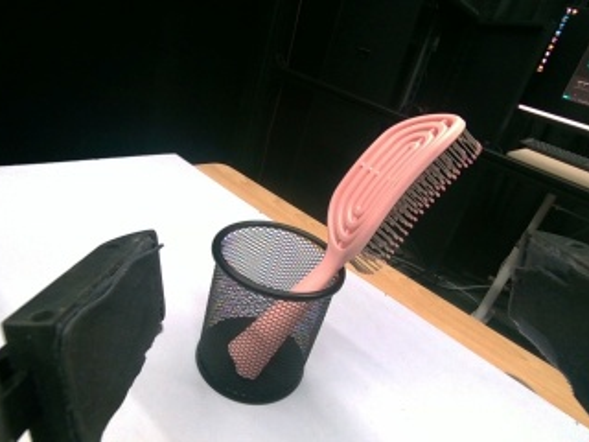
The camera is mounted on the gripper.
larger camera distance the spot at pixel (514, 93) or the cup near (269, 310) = The spot at pixel (514, 93).
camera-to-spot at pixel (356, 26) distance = 5 feet.
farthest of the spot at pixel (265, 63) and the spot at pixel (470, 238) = The spot at pixel (470, 238).
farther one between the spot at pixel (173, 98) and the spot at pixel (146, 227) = The spot at pixel (173, 98).
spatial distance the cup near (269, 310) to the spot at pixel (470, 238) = 6 feet.
